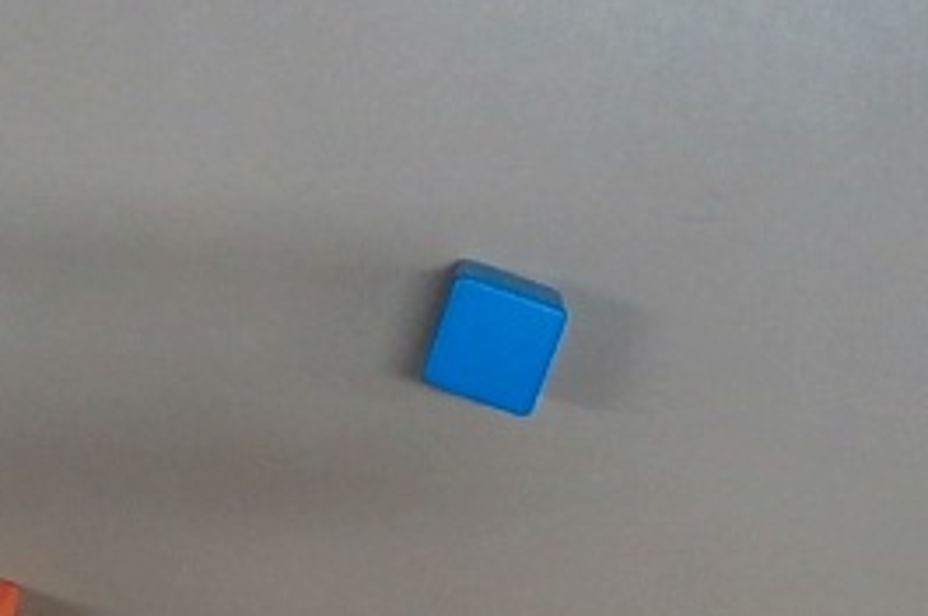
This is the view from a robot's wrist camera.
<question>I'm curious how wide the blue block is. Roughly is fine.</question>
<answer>Around 2 inches.</answer>
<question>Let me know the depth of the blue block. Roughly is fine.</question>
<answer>Around 23 inches.</answer>
